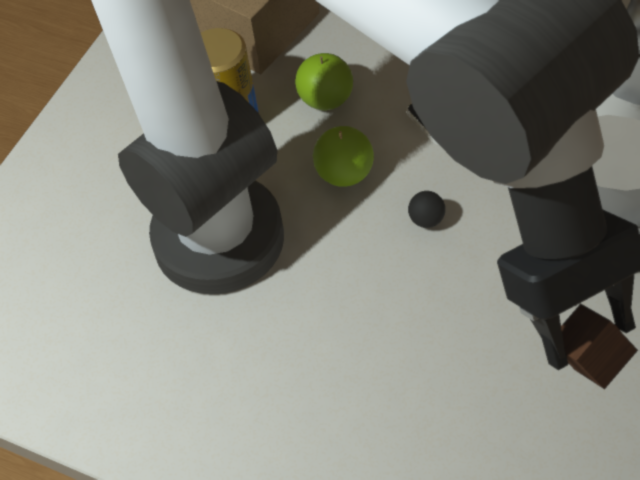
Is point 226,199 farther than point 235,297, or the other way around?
point 235,297

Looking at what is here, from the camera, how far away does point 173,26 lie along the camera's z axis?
1206 millimetres

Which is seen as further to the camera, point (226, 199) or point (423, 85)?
point (226, 199)

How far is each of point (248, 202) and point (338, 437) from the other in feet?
0.87

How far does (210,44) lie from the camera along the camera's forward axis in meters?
1.49

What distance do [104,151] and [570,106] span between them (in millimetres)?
792

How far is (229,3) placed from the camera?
5.136 feet

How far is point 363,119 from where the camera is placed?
156.9 centimetres

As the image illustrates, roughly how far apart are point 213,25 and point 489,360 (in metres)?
0.53

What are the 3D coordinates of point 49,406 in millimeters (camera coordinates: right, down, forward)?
(-272, 167, 1383)

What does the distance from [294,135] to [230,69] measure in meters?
0.13

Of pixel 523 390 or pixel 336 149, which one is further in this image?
pixel 336 149

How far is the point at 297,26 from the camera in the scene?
1644 millimetres

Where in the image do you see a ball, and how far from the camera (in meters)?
(426, 209), 1.441 meters

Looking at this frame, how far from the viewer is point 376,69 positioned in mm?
1612

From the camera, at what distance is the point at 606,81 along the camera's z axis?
3.009 feet

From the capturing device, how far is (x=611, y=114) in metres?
1.24

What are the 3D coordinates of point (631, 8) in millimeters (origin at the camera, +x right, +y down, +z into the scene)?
(270, -200, 1191)
